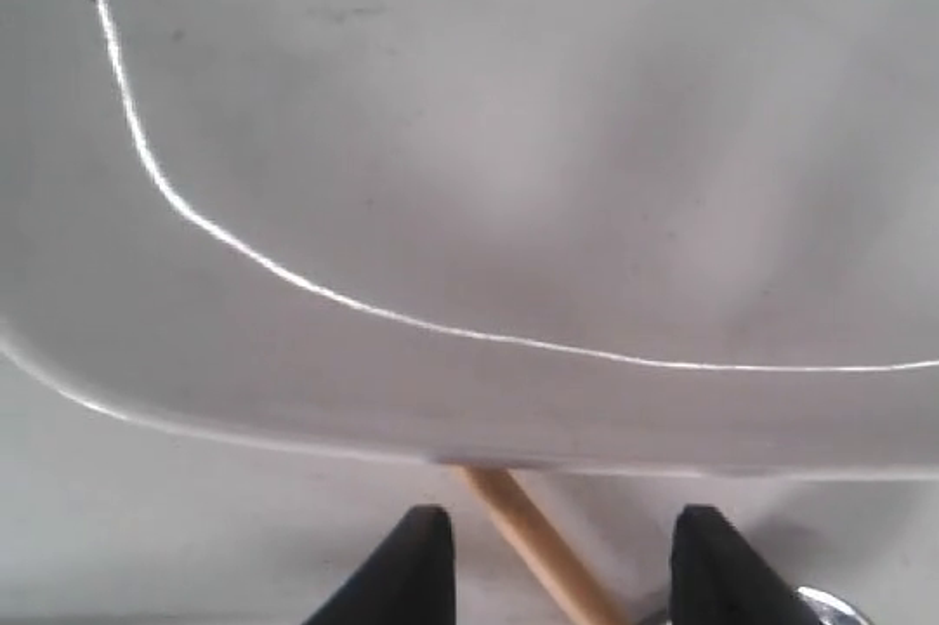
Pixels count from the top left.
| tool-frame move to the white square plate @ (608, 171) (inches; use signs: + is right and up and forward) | +0.3, +1.8, +2.0 |
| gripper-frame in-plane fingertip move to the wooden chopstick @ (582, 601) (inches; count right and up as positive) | +0.1, -0.8 |
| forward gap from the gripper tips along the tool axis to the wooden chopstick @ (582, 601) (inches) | 0.8 |
